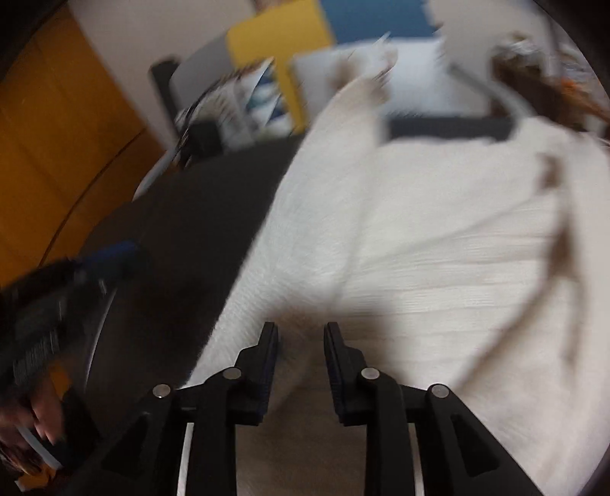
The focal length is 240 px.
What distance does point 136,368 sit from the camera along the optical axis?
8.06 inches

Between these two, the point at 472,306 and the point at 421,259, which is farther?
the point at 421,259

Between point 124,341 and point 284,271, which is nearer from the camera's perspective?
point 284,271

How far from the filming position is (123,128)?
992 millimetres

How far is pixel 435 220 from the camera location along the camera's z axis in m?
0.17

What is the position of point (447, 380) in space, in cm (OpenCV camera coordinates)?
(8.7, 6.7, 10.8)

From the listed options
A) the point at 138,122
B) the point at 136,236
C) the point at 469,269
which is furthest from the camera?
the point at 138,122

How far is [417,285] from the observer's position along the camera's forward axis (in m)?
0.15

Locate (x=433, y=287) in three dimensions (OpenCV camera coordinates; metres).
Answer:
(0.091, 0.014, 0.142)

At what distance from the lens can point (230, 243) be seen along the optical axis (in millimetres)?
250

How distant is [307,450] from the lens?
0.11 m

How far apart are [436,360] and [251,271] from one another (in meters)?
0.14

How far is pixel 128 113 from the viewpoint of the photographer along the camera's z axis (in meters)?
1.00

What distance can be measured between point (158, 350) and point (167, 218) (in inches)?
10.26

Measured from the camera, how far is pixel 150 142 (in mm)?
1221

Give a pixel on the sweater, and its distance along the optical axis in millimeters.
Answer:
[419, 237], 166 millimeters

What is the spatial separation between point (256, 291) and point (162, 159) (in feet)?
3.31

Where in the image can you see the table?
(198, 214)

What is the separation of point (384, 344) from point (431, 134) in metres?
0.27
